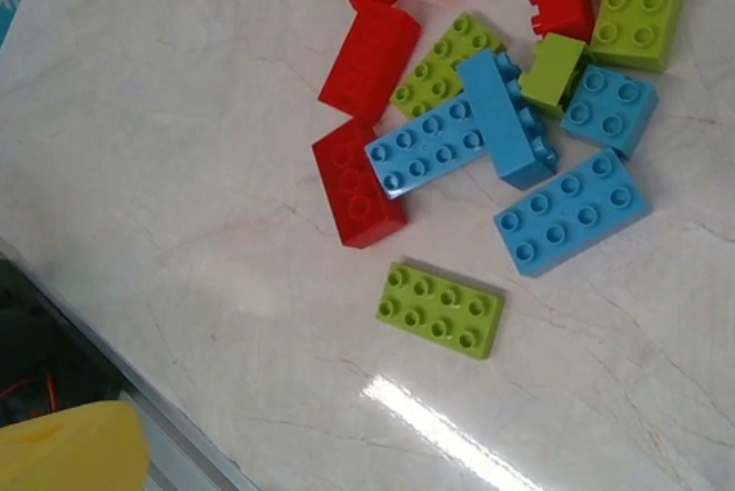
[INFO] length (the blue lego seen at (595, 200)): 6.2 centimeters.
[INFO] the blue lego seen at (595, 200) grip opening: 3.3 centimeters.
[INFO] gripper opening for the lime eight-stud brick seen at (445, 311): 3.1 centimeters.
